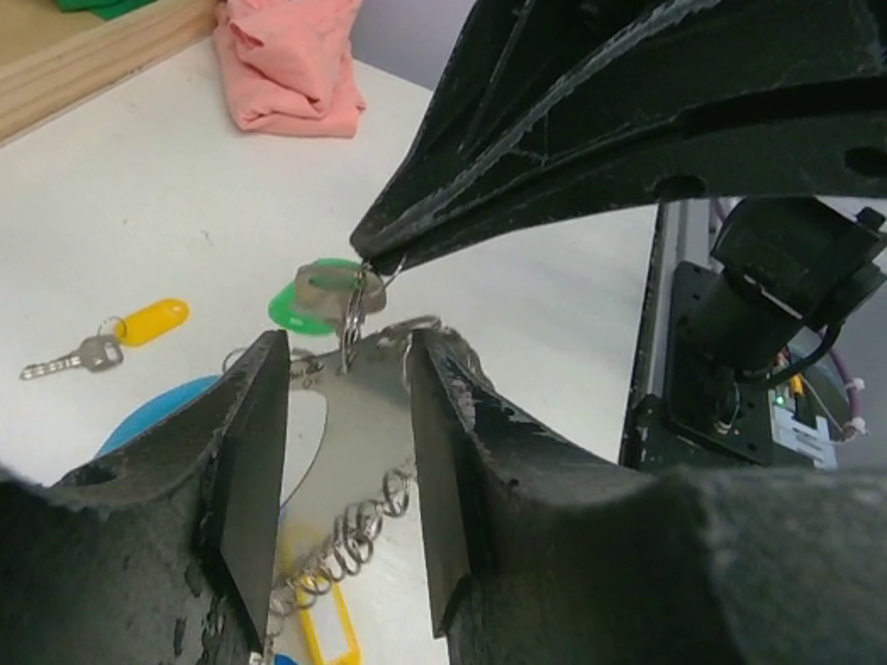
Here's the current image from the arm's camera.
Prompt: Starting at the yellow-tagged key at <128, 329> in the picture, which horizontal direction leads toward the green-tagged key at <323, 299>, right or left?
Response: right

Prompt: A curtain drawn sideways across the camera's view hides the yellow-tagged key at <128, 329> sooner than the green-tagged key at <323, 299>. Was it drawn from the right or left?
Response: left

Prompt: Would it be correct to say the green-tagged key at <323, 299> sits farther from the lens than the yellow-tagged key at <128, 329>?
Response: no

